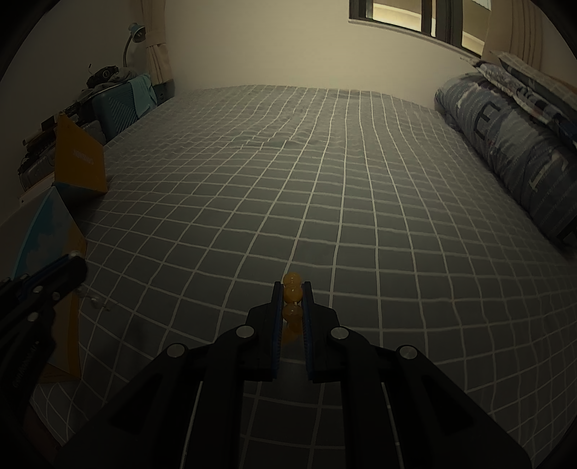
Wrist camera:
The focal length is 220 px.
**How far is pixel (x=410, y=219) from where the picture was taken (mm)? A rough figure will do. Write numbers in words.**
three hundred one millimetres

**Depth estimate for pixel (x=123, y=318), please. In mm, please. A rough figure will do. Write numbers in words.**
one hundred seventy-nine millimetres

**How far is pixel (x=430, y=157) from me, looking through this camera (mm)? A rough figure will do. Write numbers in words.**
five hundred seven millimetres

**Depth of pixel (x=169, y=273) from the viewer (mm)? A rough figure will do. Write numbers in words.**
two hundred twenty-seven millimetres

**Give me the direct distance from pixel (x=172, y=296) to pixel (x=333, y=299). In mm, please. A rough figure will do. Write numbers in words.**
one hundred sixty-six millimetres

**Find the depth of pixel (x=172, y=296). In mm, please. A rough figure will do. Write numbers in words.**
two hundred five millimetres

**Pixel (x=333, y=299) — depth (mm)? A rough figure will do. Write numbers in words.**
two hundred seven millimetres

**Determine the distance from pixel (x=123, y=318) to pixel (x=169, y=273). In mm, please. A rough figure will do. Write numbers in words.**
seventy-eight millimetres

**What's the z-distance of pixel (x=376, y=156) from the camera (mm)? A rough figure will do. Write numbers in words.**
four hundred eighty-four millimetres

